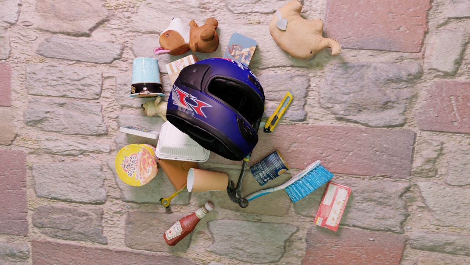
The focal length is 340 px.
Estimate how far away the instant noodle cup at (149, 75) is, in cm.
109.1
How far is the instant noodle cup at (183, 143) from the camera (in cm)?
108.2
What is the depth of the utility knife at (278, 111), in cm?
109.2
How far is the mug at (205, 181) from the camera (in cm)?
110.9
